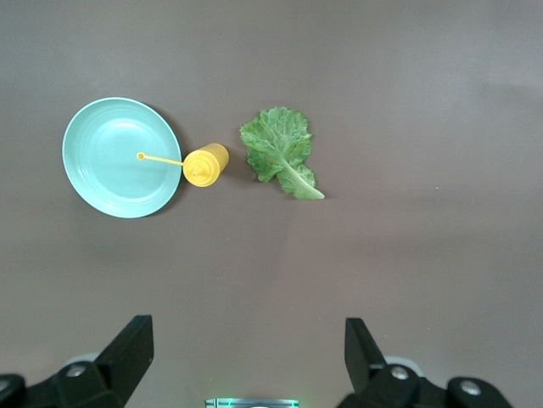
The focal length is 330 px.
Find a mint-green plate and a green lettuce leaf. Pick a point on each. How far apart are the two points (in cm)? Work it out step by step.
Mint-green plate: at (106, 135), depth ≈ 55.0 cm
Green lettuce leaf: at (276, 138), depth ≈ 53.7 cm
Offset in the image plane ≈ 28.6 cm
Depth offset = 55.0 − 53.7 = 1.3 cm
Distance = √(offset in the image plane² + depth offset²) = √(28.6² + 1.3²) = 28.6 cm
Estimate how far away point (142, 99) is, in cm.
54.1
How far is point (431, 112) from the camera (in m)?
0.541
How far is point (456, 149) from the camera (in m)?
0.555
